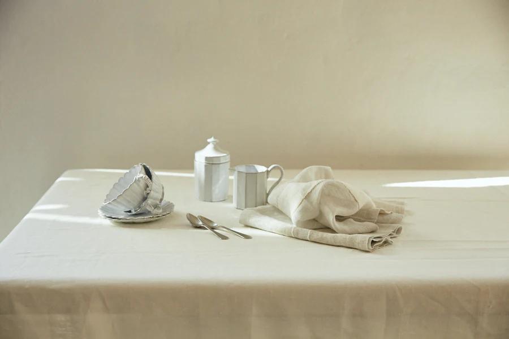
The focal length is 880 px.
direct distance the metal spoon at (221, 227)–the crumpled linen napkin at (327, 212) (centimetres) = 20.8
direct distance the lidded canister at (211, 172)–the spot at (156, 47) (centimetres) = 50.8
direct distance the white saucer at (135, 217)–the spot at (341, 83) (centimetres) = 79.4
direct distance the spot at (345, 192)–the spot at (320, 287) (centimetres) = 28.0
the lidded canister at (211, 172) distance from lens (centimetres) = 187.2
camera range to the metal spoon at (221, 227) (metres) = 1.703
